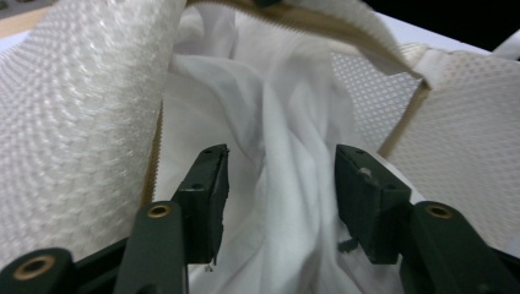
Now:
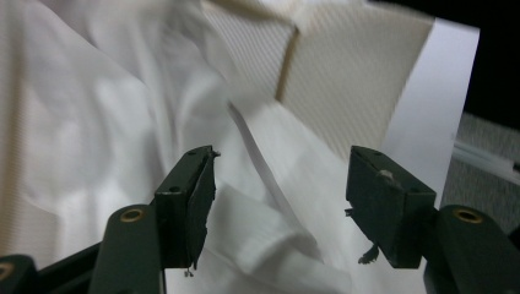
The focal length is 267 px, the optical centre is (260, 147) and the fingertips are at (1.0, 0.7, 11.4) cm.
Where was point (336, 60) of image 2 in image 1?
[465, 118]
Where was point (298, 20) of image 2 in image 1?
[427, 71]
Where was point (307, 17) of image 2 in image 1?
[438, 68]
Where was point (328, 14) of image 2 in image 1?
[468, 66]
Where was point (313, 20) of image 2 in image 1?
[446, 71]
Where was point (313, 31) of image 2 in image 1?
[445, 84]
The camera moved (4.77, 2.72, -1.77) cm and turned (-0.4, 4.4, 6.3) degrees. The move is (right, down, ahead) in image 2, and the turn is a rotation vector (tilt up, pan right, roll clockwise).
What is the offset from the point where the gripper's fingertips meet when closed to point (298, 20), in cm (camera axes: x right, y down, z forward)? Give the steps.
Match in image 1: (427, 71)
Lens distortion: small
Without the rotation = (427, 71) rotated by (0.4, -4.4, -6.3) degrees = (391, 56)
Shift in x = 391 - 298 = 93 px
Pixels from centre = 391 - 260 = 131 px
Depth = (focal length * move right - pixels from centre * move ahead) / shift = (267 * 4.77 - 131 * (-1.77)) / 93 = (1273.59 - (-231.87)) / 93 = 1505.46 / 93 = 16.2 cm
Right of the camera = (x - centre x) * depth / focal length = (298 - 260) * 16.2 / 267 = 2.3 cm
Down from the camera = (y - centre y) * depth / focal length = (20 - 147) * 16.2 / 267 = -7.7 cm
Offset = (right, down, depth) - fingertips = (2.3, -7.7, 16.2) - (1.0, 0.7, 11.4) = (1.3, -8.4, 4.8) cm
Would closing now pinch that exact spot? no
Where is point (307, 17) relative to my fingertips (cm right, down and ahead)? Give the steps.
Match in image 1: (438, 68)
Lens distortion: small
Without the rotation = (438, 68) rotated by (0.4, -4.4, -6.3) degrees = (401, 52)
Shift in x = 401 - 307 = 94 px
Pixels from centre = 401 - 260 = 141 px
Depth = (focal length * move right - pixels from centre * move ahead) / shift = (267 * 4.77 - 141 * (-1.77)) / 94 = (1273.59 - (-249.57)) / 94 = 1523.16 / 94 = 16.2 cm
Right of the camera = (x - centre x) * depth / focal length = (307 - 260) * 16.2 / 267 = 2.9 cm
Down from the camera = (y - centre y) * depth / focal length = (17 - 147) * 16.2 / 267 = -7.9 cm
Offset = (right, down, depth) - fingertips = (2.9, -7.9, 16.2) - (1.0, 0.7, 11.4) = (1.9, -8.6, 4.8) cm
Would closing now pinch that exact spot? no
